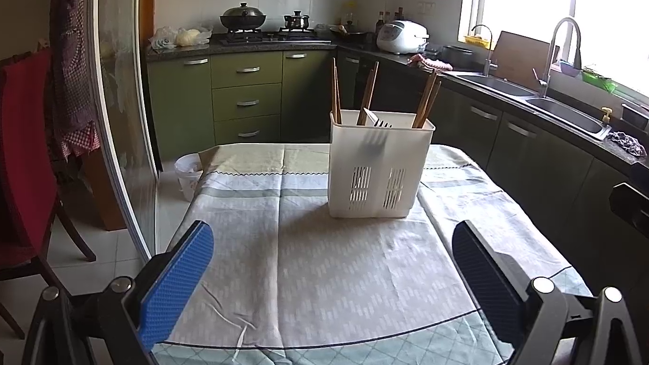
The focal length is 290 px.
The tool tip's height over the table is 0.210 metres.
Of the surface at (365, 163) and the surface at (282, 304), the surface at (282, 304) is lower.
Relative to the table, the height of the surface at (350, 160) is 0.105 metres.
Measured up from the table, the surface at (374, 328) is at 0.000 metres.
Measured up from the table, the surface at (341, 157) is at 0.110 metres.
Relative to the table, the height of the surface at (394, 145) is 0.131 metres.
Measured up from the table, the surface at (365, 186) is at 0.061 metres.
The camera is 0.298 metres above the table.
